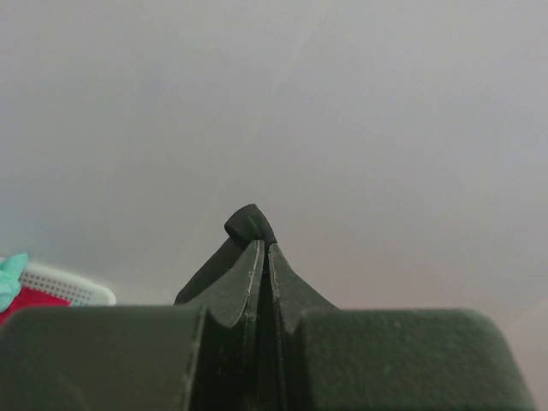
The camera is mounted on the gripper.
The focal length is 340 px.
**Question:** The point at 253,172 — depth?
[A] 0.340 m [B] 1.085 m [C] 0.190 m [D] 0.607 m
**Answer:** D

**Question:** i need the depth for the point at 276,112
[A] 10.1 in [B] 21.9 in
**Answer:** B

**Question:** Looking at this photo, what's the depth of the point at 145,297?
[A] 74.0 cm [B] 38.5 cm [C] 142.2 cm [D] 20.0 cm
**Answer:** A

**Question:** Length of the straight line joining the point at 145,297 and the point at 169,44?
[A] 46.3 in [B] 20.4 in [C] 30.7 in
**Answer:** B

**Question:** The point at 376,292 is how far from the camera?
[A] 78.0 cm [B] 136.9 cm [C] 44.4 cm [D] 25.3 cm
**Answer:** A

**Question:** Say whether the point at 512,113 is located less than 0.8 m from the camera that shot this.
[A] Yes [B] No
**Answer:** A

